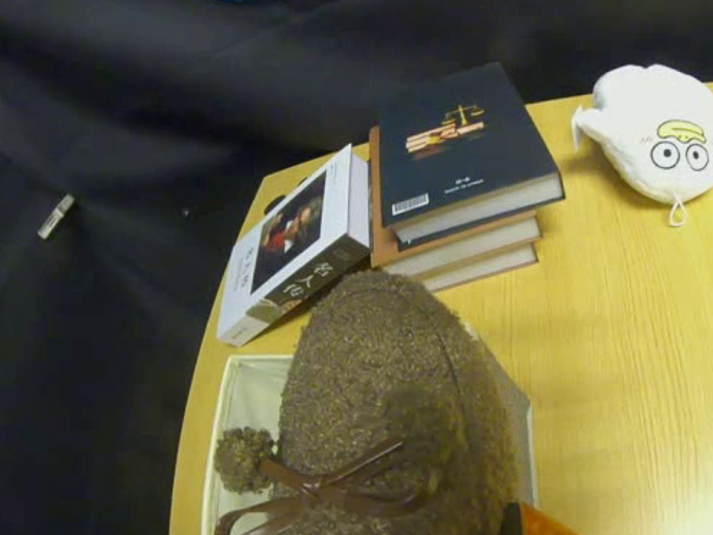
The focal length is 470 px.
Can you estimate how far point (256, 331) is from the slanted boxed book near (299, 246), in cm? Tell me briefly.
Best guess: 14.5 cm.
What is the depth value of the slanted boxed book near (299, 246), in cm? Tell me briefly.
Around 51.6 cm.
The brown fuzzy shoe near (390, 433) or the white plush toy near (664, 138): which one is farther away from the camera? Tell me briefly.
Looks like the white plush toy.
